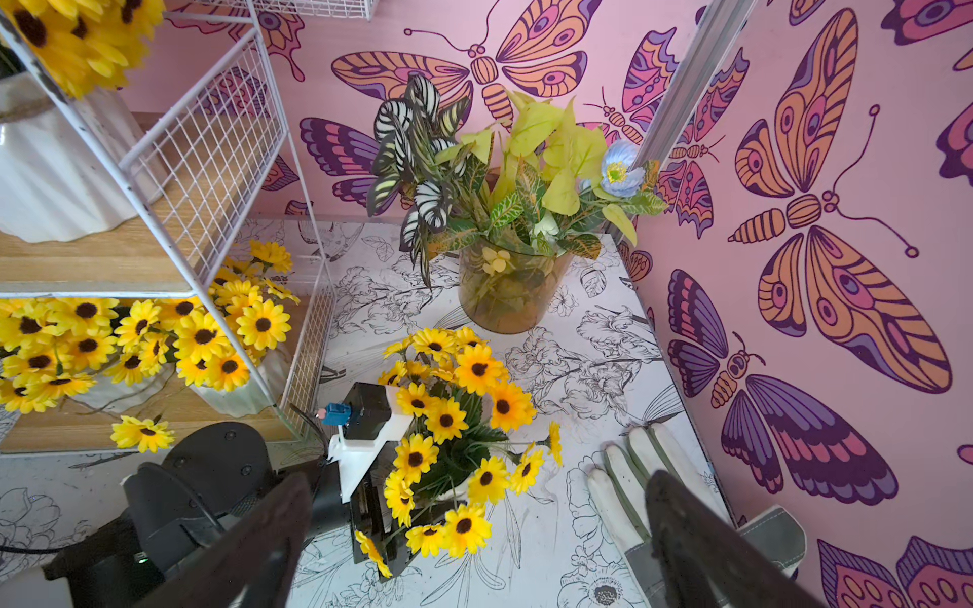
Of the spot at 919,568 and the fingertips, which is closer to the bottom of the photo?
The spot at 919,568
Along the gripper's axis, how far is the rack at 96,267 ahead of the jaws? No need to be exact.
5 inches
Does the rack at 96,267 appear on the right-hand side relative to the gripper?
No
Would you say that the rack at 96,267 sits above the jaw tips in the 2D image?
Yes
